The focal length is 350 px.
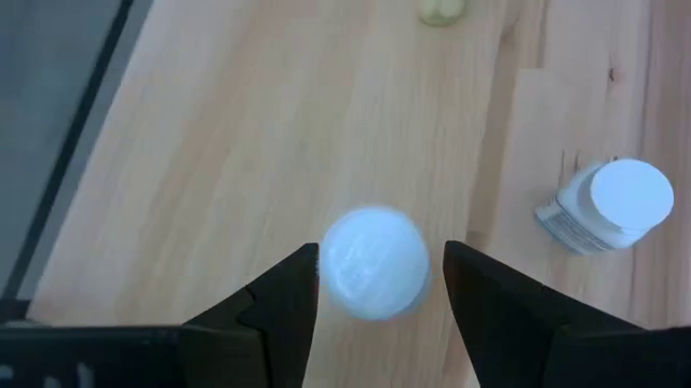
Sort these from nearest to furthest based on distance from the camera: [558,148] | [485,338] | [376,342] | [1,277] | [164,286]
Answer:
[485,338], [376,342], [164,286], [558,148], [1,277]

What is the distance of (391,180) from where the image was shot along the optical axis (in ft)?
0.487

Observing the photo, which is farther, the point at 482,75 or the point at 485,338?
the point at 482,75

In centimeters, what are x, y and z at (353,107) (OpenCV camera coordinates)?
(0.2, -4.2, 16.0)

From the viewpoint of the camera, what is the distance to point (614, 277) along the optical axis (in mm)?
249

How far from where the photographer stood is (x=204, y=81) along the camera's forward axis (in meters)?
0.180

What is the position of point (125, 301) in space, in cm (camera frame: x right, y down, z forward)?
(-10.2, 4.8, 15.9)

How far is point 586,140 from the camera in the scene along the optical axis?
275mm

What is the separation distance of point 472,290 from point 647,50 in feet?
1.058

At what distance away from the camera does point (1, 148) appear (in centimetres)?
148.7

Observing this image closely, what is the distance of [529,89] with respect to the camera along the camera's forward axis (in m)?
0.295

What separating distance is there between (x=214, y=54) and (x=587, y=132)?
279 mm

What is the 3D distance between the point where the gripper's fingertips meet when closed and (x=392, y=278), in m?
0.030

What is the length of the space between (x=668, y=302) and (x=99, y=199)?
359 millimetres

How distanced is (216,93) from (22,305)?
13.8 cm

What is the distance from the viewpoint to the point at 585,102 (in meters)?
0.282

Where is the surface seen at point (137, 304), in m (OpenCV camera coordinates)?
(-0.096, 0.049, 0.158)

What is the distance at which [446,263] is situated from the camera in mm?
105

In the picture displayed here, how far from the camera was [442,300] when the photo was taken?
0.437 feet

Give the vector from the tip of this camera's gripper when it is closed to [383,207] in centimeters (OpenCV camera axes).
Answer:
(0.4, -1.5, 3.7)

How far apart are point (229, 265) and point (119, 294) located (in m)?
0.056

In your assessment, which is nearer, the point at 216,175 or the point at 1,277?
the point at 216,175

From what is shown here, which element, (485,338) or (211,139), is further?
(211,139)

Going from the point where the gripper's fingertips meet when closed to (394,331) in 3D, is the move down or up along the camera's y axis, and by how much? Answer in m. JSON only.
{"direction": "down", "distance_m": 0.032}

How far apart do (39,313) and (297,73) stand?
169 millimetres

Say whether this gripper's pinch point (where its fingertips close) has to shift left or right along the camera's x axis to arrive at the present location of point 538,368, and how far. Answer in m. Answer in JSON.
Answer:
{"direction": "right", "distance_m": 0.024}

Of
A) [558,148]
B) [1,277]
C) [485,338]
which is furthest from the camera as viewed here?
[1,277]
